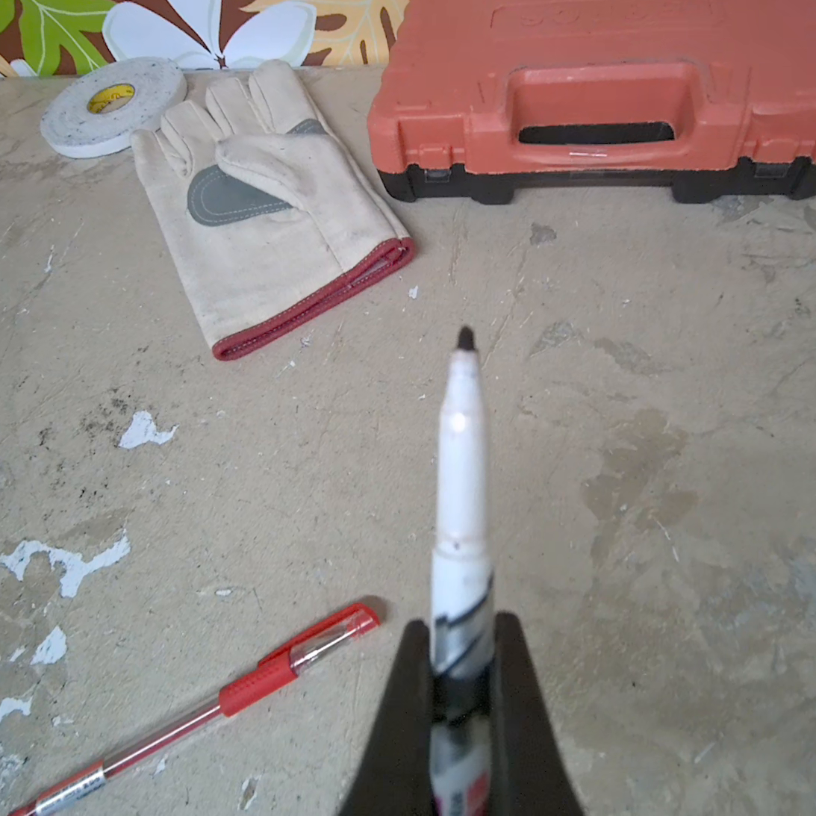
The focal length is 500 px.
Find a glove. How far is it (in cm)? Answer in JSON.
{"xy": [281, 232], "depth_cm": 31.4}
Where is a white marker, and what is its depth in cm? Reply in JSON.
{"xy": [461, 593], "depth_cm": 7.9}
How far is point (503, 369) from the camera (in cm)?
26.2
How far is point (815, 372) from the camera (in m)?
0.24
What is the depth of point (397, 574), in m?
0.22
